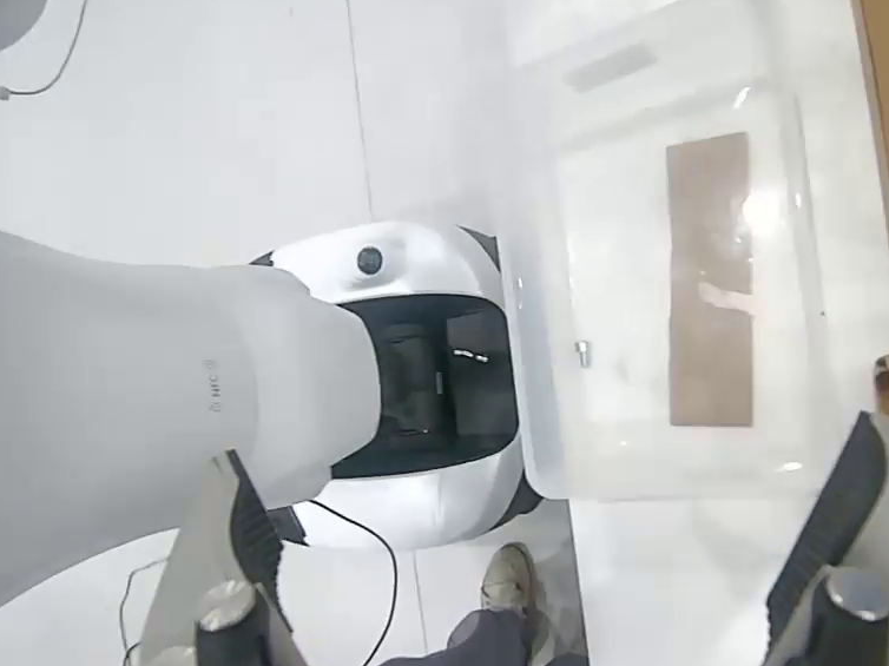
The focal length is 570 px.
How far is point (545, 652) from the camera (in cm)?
124.3
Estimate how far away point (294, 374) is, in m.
0.485
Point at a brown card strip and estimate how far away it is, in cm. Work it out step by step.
Pixel: (710, 175)
Edges: (708, 140), (712, 426)
Size in pixels = √((712 − 708)² + (426 − 140)²) = 286 px
True size ≈ 21.2 cm
Depth = focal length × true size / size in pixels = 570 × 21.2 / 286 = 42.3 cm
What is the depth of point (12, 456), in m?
0.290
